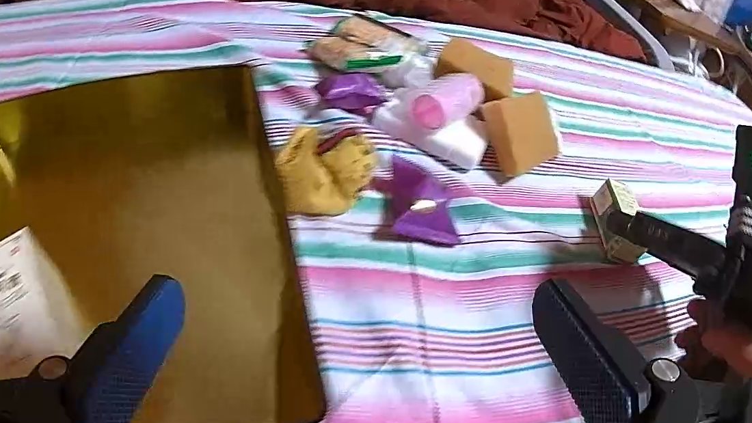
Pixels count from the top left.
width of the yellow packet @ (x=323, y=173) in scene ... 3in
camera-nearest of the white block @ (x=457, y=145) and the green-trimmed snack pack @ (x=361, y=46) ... the white block
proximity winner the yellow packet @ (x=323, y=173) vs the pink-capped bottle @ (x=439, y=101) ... the yellow packet
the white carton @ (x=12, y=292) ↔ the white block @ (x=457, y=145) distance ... 13in
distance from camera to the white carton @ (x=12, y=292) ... 6in
